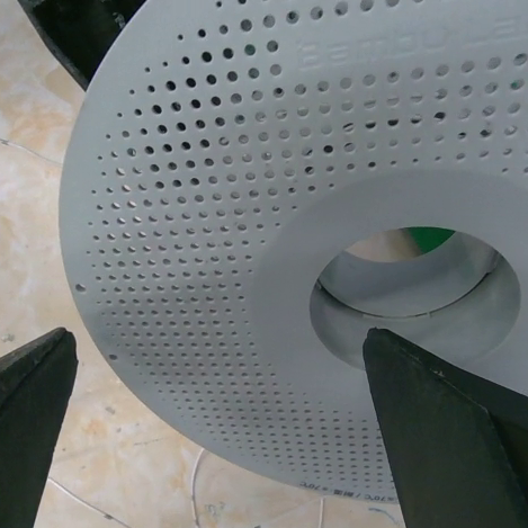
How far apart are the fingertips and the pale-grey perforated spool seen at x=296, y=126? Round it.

approximately 0.07 meters

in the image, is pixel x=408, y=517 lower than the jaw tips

yes

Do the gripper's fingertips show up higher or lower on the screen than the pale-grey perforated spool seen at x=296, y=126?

lower

